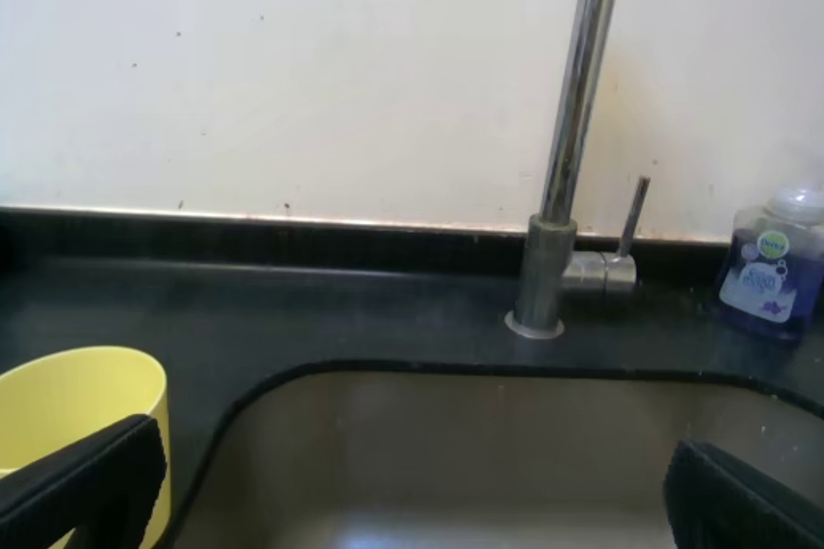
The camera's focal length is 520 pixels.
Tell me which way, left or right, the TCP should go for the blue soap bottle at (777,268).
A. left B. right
B

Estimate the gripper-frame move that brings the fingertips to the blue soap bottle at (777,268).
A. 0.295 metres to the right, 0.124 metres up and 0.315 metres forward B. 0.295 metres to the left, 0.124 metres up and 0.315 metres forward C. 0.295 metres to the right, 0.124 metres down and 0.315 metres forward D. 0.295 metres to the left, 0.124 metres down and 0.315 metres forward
C

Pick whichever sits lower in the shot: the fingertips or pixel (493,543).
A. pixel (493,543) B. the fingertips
A

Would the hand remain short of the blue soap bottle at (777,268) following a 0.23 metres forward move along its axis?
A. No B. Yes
B

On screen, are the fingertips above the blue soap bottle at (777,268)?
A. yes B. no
B

